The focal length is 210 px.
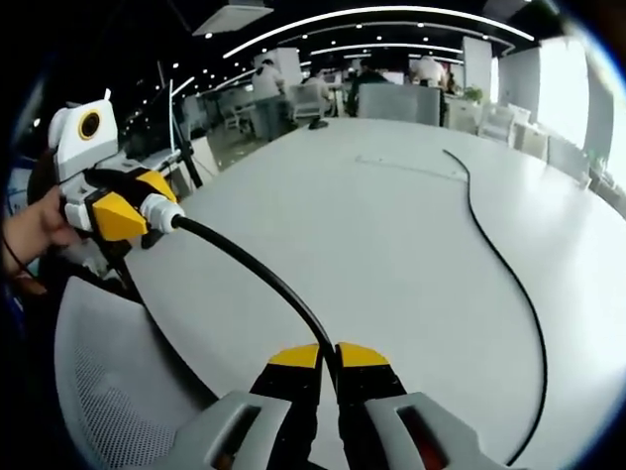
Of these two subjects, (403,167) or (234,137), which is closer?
(403,167)

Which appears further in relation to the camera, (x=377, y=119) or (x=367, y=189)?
(x=377, y=119)

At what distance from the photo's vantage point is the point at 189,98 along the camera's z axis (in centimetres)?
364.3

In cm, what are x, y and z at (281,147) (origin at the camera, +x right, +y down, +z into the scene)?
(-12.2, -33.9, 75.5)

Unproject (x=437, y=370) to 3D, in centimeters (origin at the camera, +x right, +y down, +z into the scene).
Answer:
(12.4, 13.5, 15.0)

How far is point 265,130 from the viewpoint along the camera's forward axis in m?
3.332

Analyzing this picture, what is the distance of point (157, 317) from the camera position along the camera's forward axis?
0.253 meters

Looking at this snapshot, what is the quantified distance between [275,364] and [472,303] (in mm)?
243

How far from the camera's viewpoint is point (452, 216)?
0.315 meters

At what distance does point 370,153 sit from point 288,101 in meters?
3.026

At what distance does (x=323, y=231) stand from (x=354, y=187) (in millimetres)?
148

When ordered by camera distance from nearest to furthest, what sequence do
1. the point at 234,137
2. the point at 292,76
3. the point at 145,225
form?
the point at 145,225 → the point at 292,76 → the point at 234,137

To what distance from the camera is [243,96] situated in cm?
408.8

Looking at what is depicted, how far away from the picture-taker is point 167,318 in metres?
0.251

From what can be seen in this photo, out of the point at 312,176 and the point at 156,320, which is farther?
the point at 312,176

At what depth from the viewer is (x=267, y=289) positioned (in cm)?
27.1

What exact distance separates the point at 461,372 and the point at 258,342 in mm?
228

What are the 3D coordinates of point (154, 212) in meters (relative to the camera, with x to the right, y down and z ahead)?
(-0.096, -0.014, 0.099)

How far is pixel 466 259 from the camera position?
0.796 ft

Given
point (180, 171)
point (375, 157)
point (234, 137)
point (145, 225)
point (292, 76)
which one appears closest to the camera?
point (145, 225)

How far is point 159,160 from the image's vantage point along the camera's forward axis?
495mm

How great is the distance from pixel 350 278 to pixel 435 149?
576 mm

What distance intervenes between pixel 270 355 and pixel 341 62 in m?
4.264
